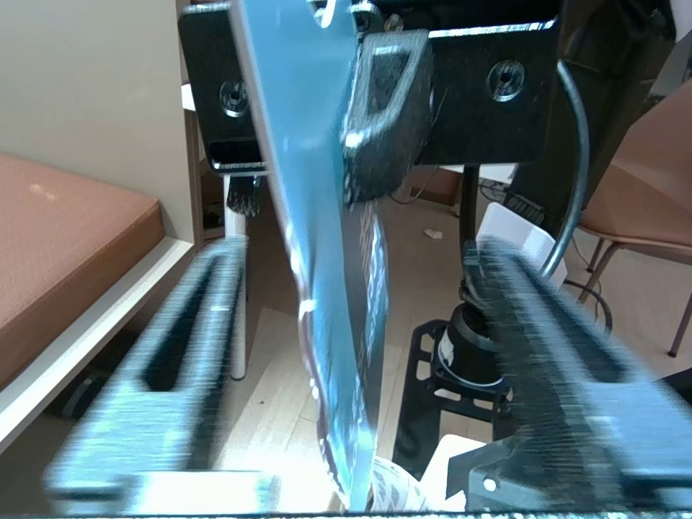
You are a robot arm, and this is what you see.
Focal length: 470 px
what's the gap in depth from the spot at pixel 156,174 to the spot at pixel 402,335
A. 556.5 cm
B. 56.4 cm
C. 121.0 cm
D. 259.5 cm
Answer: B.
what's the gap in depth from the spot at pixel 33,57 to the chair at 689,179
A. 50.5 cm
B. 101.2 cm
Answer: A.
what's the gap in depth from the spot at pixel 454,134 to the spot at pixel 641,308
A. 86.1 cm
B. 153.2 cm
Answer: B.
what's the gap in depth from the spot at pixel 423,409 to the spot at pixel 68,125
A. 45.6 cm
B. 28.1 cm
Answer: B.
